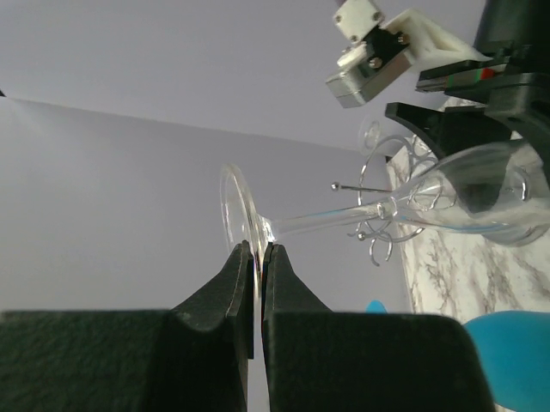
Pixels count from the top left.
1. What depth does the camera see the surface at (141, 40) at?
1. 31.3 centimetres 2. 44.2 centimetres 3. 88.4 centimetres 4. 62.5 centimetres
4. 62.5 centimetres
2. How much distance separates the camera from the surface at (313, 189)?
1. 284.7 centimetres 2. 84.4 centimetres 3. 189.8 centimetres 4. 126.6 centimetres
2. 84.4 centimetres
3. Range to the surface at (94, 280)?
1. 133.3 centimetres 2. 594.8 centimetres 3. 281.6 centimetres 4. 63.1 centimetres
4. 63.1 centimetres
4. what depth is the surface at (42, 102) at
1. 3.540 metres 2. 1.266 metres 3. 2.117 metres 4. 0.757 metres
4. 0.757 metres
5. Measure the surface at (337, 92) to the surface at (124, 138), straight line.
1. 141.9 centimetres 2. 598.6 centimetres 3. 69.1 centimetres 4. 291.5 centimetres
3. 69.1 centimetres
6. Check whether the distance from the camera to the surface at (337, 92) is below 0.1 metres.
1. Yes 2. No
2. No
